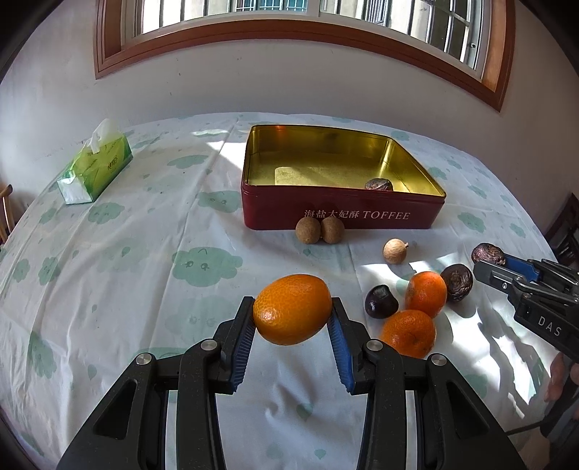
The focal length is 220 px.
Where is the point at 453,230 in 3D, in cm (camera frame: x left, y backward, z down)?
(-22.6, -24.9, -1.9)

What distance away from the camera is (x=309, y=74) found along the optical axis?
508 mm

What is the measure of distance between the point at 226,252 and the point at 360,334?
0.148 m

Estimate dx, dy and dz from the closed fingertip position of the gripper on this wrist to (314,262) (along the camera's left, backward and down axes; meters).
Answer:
(-0.021, -0.069, -0.019)

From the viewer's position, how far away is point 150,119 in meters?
0.567

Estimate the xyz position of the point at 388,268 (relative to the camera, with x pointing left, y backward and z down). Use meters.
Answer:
(-0.095, -0.201, 0.023)

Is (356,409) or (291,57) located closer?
(356,409)

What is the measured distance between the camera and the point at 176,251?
7.69 inches

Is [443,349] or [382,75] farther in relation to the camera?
[382,75]

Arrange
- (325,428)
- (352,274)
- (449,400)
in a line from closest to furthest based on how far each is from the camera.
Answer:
(449,400) < (325,428) < (352,274)

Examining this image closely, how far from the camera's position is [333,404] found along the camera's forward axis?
0.119 metres

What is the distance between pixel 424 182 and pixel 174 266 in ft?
1.036

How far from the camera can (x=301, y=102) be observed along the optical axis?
22.58 inches

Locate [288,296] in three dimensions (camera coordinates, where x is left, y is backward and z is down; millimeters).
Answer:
(1, -101, 24)

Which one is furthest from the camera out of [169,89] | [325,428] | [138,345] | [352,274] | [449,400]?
[169,89]

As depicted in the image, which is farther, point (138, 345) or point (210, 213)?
point (210, 213)

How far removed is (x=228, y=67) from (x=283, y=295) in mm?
686

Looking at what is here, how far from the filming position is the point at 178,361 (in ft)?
0.231

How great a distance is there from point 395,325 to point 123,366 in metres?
0.204

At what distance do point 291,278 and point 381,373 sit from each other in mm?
63

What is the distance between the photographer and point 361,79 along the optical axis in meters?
0.509

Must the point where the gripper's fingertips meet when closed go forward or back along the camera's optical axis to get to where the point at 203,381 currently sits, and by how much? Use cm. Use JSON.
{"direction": "back", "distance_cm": 7.4}

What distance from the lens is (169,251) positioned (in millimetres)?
194

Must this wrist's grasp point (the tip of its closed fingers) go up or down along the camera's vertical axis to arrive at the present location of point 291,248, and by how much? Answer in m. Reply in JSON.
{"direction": "up", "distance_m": 0.031}

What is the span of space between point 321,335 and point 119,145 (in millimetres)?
421

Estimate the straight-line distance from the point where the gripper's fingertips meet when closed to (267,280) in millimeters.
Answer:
56

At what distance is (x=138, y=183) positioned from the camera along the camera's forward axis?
270 mm
